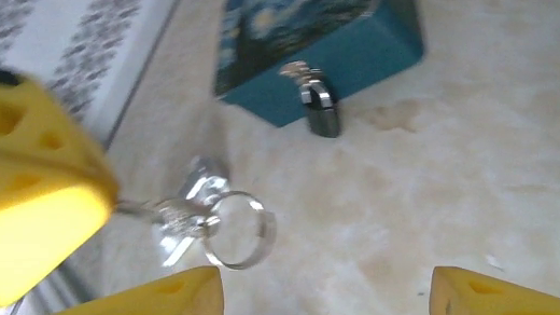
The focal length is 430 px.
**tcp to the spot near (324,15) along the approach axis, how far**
About 24.7 cm.

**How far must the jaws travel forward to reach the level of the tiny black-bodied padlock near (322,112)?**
About 24.7 cm.

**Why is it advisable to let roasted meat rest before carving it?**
Resting allows the juices to redistribute, so that the meat remains moist when it is carved.

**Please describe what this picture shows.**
The picture shows a teal box with a small padlock on its front, resting on a mottled beige surface, with a blurry yellow object and a metal ring on the left and yellow gripper fingers at the bottom edge.

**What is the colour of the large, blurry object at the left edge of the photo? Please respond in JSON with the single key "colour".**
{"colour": "yellow"}

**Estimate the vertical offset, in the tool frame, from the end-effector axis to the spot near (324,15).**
1.1 cm up.

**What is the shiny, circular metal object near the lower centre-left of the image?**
A metal ring

